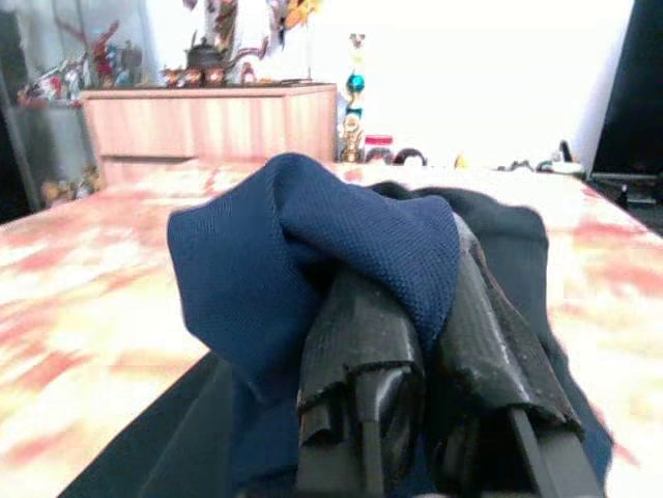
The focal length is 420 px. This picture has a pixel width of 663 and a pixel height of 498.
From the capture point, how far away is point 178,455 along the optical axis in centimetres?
17.2

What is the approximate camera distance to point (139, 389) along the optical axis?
25.8 cm

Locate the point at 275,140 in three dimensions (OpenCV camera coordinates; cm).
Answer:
(-14.3, -26.3, 104.0)

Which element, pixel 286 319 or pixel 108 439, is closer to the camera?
pixel 286 319

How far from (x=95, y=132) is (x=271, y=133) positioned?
0.504 meters

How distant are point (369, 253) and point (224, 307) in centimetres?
3.4

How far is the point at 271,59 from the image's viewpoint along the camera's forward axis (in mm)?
1530

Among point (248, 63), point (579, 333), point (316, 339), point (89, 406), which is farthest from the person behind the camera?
point (248, 63)

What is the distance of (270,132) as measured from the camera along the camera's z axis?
1.035 m

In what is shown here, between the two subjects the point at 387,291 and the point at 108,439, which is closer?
the point at 387,291

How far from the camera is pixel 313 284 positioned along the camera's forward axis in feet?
0.256

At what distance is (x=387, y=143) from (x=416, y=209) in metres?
1.382

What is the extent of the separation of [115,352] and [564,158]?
1531 mm

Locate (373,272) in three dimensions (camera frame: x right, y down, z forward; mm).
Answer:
(6, 4, 65)

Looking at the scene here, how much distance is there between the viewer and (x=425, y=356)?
0.061 m

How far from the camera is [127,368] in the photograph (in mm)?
277

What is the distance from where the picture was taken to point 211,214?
3.44 inches

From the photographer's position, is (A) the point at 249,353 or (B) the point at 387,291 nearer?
(B) the point at 387,291

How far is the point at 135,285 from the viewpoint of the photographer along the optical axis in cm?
39.7

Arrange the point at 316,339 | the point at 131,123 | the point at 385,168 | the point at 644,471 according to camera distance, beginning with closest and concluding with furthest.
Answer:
1. the point at 316,339
2. the point at 644,471
3. the point at 385,168
4. the point at 131,123

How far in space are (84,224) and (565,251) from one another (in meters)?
0.625

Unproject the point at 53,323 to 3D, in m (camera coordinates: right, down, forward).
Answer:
(-0.223, 0.060, 0.334)
